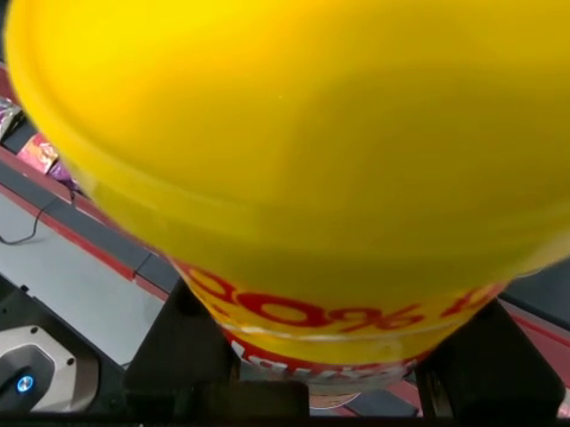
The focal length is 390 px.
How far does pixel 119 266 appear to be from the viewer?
127.2 cm

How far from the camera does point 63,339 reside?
42.7cm

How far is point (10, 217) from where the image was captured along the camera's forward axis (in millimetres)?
1476

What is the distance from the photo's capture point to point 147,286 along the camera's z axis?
4.001 feet

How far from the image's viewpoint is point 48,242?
4.611ft

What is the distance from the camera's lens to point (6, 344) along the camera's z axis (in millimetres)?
421

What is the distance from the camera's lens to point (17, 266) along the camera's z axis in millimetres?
1386

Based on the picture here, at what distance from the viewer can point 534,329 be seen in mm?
261

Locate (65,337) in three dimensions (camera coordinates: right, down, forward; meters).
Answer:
(-0.238, 0.135, 0.430)

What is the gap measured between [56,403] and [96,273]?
1022 mm

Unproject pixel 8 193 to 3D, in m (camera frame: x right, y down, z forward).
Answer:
(-1.016, -0.072, 1.458)

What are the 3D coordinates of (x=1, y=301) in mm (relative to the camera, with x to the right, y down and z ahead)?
(-331, 104, 464)

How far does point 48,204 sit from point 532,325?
4.988ft

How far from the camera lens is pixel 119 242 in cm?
128.7

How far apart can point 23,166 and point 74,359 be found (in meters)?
0.73
